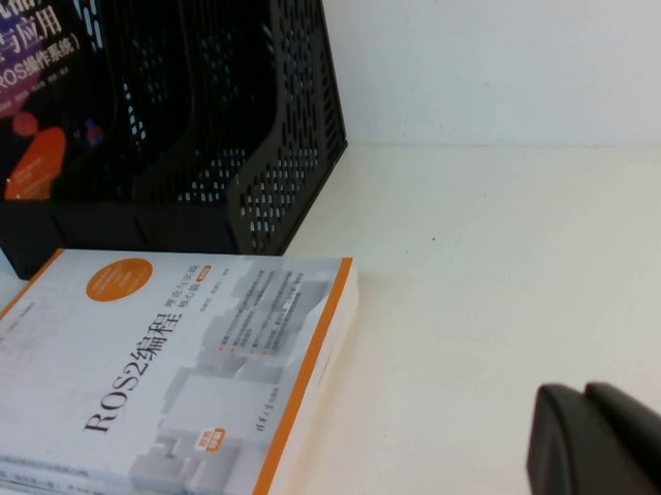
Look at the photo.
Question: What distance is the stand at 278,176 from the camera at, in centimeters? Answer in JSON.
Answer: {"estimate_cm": 52.9}

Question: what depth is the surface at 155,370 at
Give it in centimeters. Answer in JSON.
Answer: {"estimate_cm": 39.4}

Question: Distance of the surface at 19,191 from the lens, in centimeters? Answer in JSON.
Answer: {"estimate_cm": 53.7}

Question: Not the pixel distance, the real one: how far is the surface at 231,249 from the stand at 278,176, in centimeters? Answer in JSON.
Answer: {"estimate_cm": 8.8}

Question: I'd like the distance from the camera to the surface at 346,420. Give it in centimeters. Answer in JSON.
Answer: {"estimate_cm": 39.5}

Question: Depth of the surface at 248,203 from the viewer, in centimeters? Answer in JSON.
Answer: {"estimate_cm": 48.0}

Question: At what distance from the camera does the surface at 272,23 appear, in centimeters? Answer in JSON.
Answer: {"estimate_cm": 52.3}

